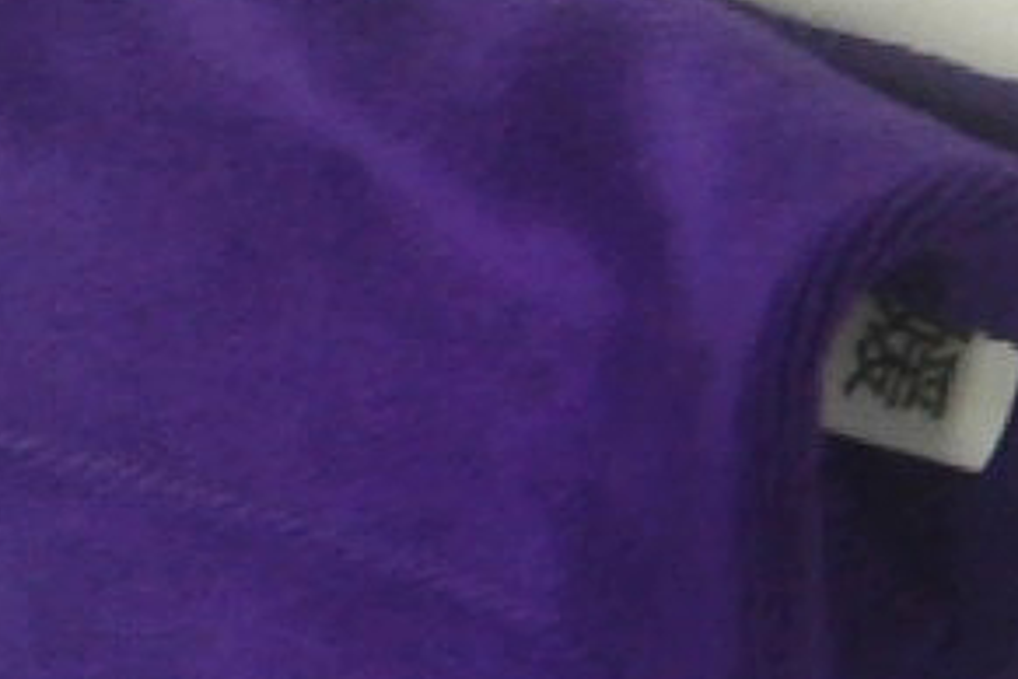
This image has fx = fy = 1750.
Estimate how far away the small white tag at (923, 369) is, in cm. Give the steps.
Real size: about 1.3 cm
Opposite edges: (896, 450), (940, 324)
Size in the image = sqrt((940 - 896)^2 + (450 - 324)^2) = 133 px
Distance from the camera = focal length * real size / size in the image = 1750 * 1.3 / 133 = 17.1 cm
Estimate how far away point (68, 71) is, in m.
0.19
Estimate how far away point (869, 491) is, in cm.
16.6
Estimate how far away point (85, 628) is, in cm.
20.3
